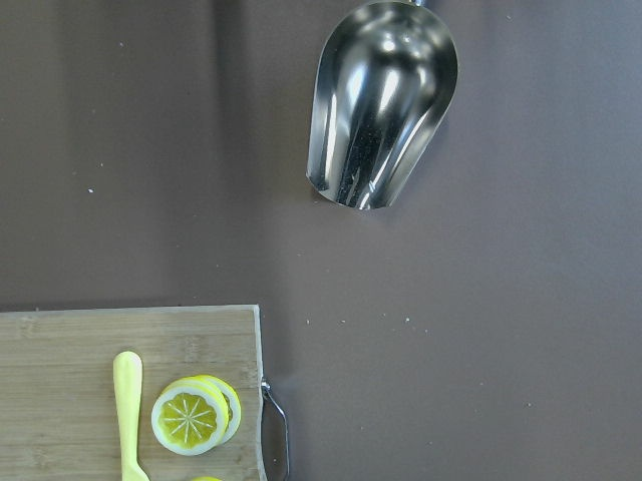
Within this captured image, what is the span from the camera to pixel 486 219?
0.369 m

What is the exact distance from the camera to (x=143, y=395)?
37.2cm

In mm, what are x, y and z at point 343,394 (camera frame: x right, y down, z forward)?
(18, 129, 385)

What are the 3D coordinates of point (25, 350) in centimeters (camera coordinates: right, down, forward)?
(-24.0, 9.0, 37.4)

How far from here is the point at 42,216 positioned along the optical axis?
38.1cm

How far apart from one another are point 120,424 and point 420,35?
1.222ft

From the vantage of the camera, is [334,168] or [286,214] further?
[286,214]

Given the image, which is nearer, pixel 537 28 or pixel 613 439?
pixel 537 28

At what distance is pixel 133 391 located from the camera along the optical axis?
36.7 cm

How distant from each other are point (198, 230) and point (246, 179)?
58 millimetres

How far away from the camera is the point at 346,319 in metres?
0.380

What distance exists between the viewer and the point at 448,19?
0.359m

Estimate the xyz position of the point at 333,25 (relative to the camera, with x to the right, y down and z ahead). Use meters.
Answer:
(0.009, -0.167, 0.362)

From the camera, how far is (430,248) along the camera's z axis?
373 mm

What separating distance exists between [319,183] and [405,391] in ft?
0.606

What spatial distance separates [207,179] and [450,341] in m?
0.237

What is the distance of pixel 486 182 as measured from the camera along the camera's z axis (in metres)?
0.367

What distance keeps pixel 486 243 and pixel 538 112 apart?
10.9 centimetres

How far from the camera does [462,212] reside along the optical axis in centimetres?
37.0

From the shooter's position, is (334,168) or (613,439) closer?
(334,168)

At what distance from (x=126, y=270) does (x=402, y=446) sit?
0.271 metres
